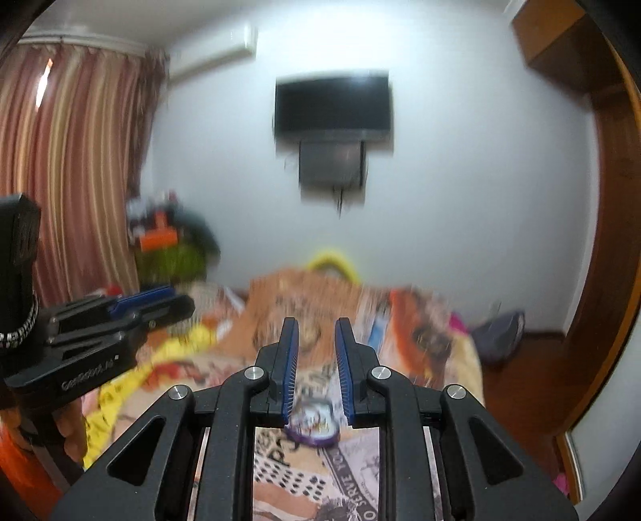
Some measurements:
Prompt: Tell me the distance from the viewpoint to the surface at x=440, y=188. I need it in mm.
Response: 1274

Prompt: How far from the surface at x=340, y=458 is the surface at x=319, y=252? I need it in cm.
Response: 138

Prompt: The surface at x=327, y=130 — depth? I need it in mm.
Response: 1300

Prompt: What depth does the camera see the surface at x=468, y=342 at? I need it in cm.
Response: 66

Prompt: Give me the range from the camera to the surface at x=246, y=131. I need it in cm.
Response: 151

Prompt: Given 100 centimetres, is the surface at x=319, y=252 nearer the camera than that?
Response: no

